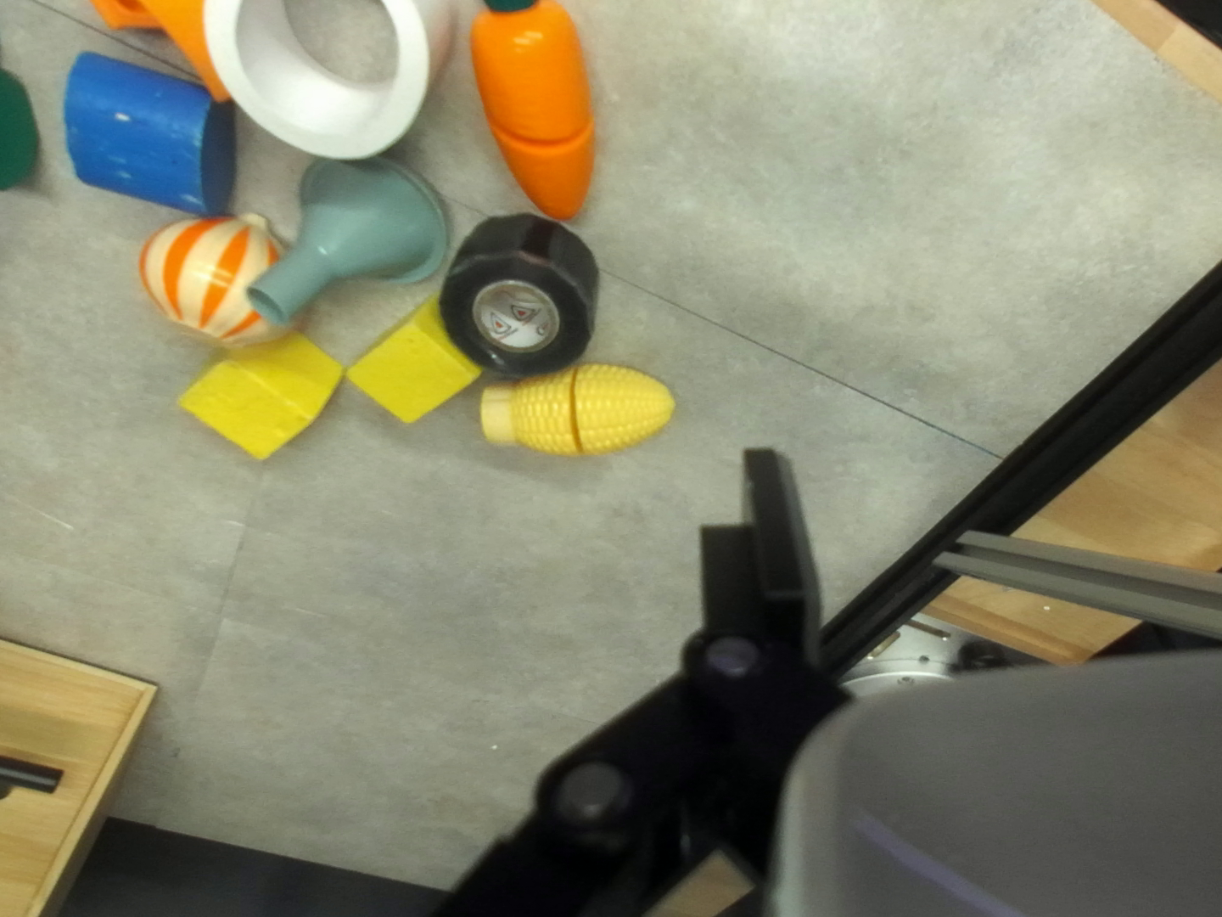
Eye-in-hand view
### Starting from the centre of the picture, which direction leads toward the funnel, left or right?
Left

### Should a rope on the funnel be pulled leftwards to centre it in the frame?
No

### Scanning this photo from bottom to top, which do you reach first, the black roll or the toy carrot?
The black roll

